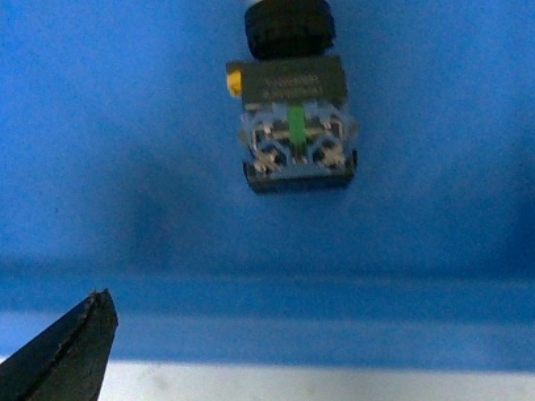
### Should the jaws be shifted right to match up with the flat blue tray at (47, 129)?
No.

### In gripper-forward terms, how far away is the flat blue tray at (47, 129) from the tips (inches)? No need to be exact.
4 inches.

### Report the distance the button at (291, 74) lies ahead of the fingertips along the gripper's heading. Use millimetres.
91 millimetres.

